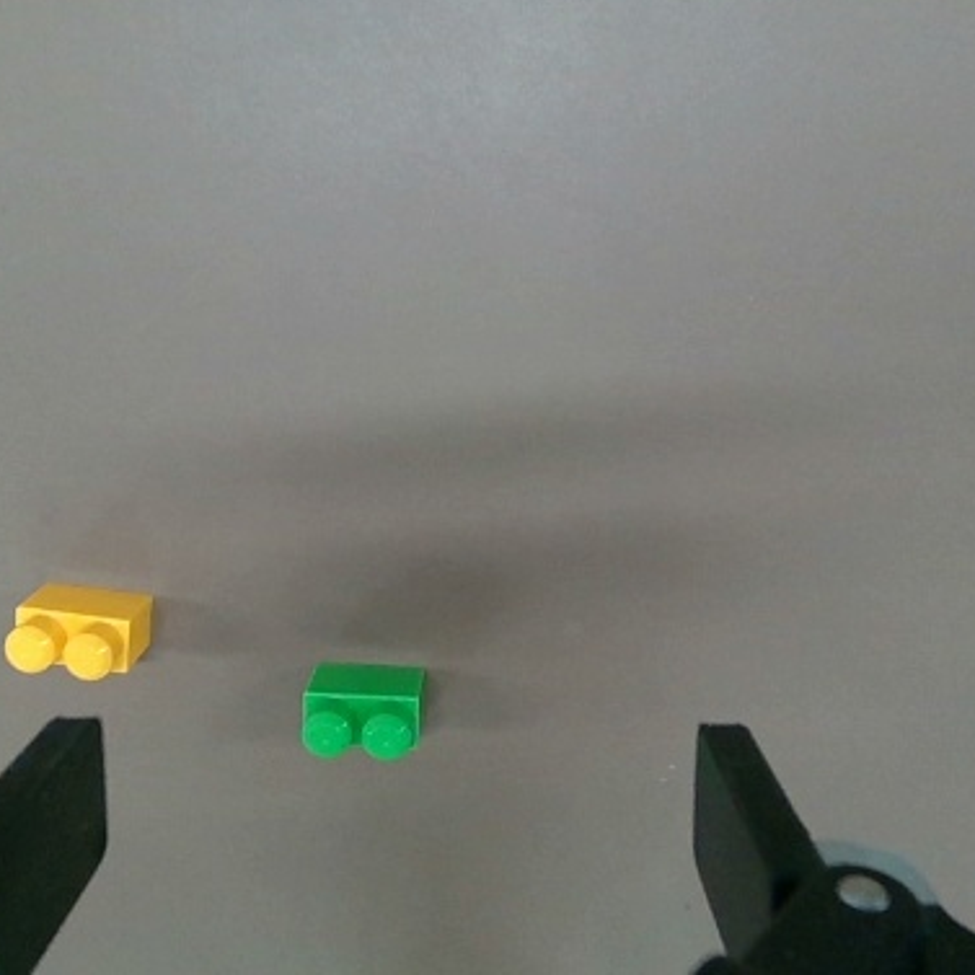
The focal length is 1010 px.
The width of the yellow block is 7 centimeters.
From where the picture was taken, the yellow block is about 53 centimeters away.
